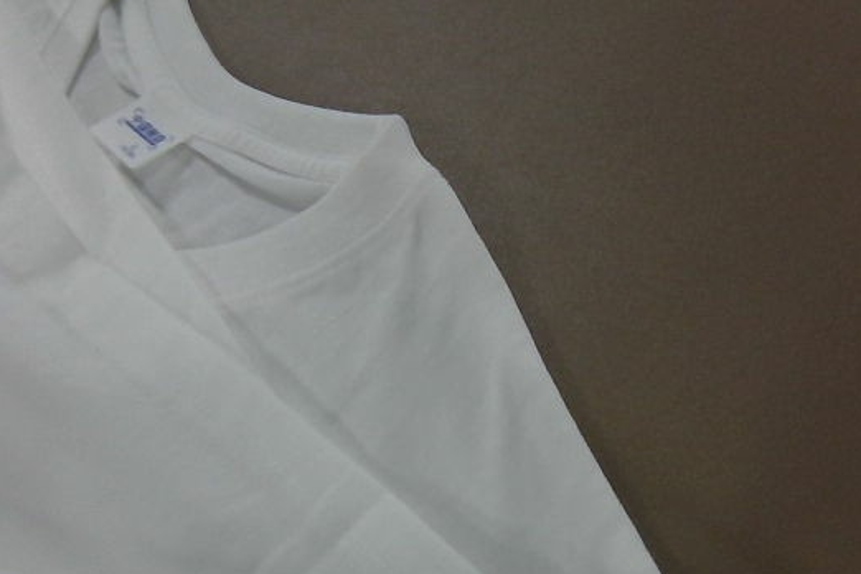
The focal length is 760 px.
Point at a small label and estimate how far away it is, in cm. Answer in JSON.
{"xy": [141, 132], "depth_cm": 27.5}
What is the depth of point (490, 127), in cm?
24.7
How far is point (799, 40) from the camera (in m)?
0.233
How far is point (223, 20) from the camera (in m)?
0.289
